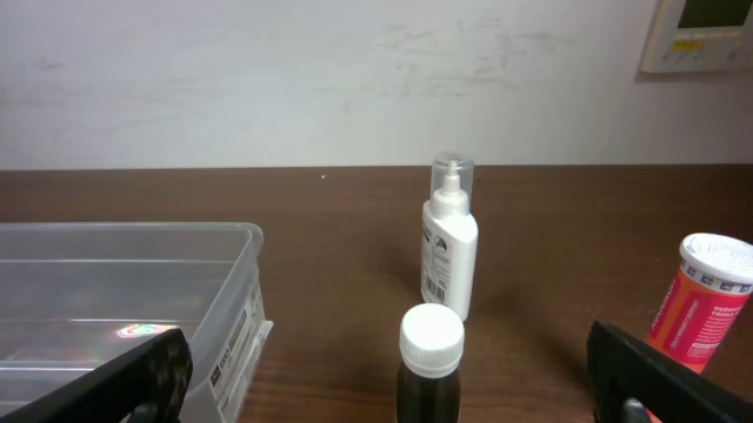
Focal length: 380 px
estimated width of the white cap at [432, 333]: 2.8 cm
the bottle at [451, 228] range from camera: 28.1 cm
